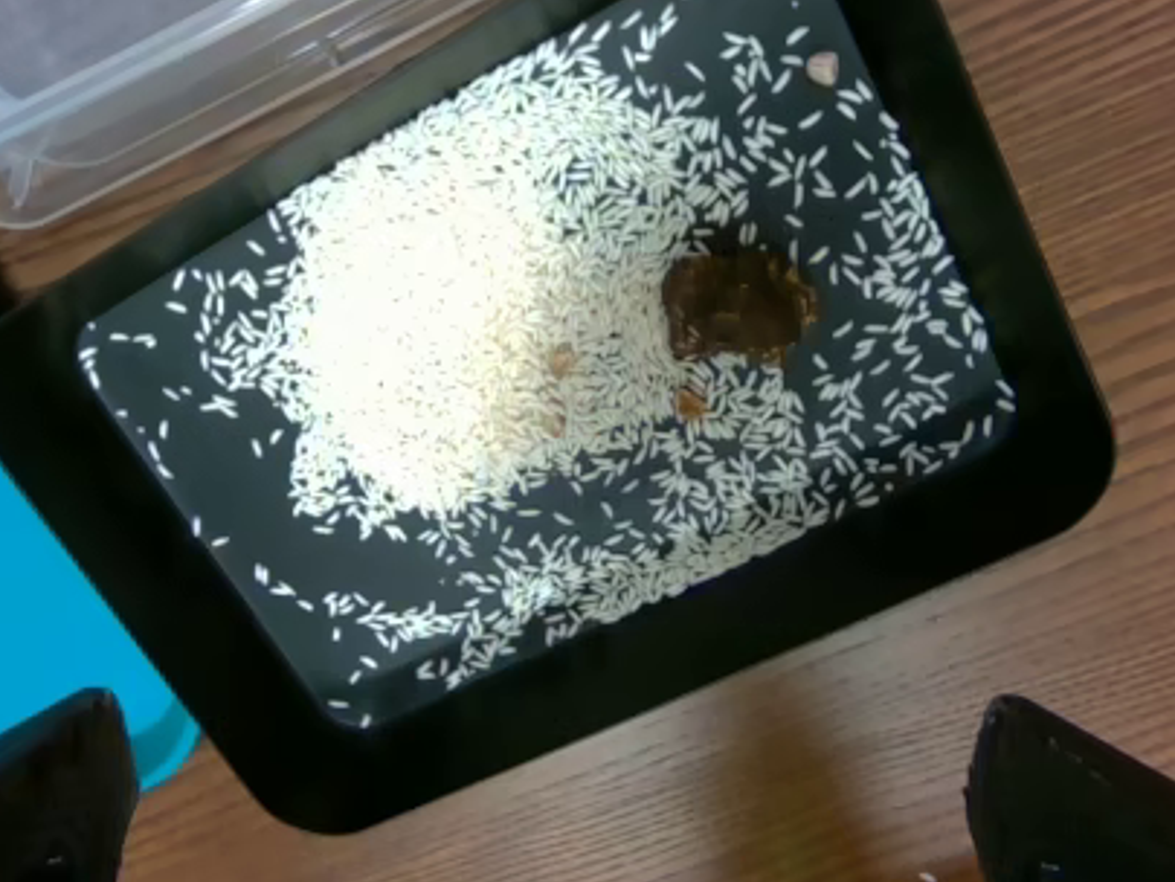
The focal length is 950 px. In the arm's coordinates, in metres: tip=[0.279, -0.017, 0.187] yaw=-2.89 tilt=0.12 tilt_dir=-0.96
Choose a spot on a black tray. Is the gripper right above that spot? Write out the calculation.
Black tray: at (990, 509)
Going straight down, the gripper lands at: (577, 312)
Gap right in the image ≈ 0.122 m
Gap up in the image ≈ -0.054 m
Image right, in the arm's axes = (cos(yaw), sin(yaw)) = (cos(-2.89), sin(-2.89)) = (-0.969, -0.249)
Image up, in the arm's axes = (-sin(yaw), cos(yaw)) = (0.249, -0.969)
Move = gap right * image right + gap up * image up = 0.122 * (-0.969, -0.249) + (-0.054) * (0.249, -0.969) = (-0.132, 0.022) m
Target = tip + move = (0.279, -0.017) + (-0.132, 0.022) = (0.147, 0.005) m
Length of the move = sqrt((-0.132)^2 + 0.022^2) = 0.134 m
Lined up (within 0.02 m)? 0.134 >= 0.02, so no
